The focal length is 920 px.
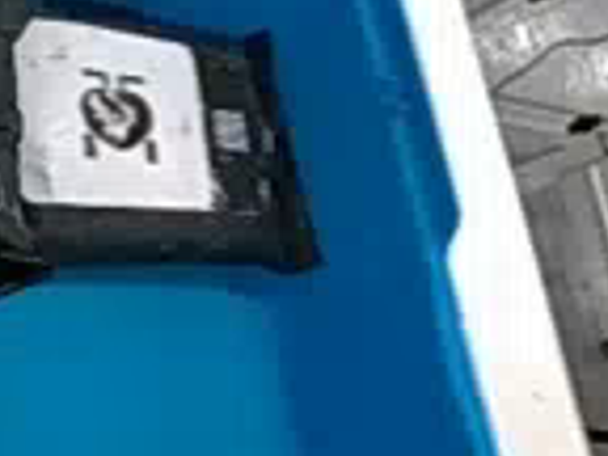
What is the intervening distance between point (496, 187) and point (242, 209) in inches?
8.85

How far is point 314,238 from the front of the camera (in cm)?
32.2

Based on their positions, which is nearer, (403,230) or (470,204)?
(403,230)

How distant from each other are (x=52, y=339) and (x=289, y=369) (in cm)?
9.2

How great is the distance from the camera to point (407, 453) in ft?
0.97

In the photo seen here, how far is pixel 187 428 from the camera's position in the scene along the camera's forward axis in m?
0.29

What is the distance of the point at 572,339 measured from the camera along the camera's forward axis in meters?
2.05

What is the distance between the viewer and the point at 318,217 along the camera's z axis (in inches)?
12.74

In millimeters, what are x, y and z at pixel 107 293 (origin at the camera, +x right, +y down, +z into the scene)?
(-61, 20, 283)

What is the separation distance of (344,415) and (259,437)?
2.9cm

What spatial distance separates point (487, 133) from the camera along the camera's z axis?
49.9 centimetres

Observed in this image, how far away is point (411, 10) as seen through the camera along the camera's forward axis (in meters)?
0.48

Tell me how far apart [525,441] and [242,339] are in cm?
17.9

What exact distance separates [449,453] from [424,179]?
8.8cm

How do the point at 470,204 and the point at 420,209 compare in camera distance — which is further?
the point at 470,204

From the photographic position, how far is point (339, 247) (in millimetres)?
317

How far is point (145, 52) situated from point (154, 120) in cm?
2.3

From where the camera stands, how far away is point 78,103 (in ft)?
0.85

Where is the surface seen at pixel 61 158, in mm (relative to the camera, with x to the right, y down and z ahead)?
(-67, -19, 249)

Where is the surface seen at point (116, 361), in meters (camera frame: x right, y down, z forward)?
(-0.057, 0.040, 0.277)
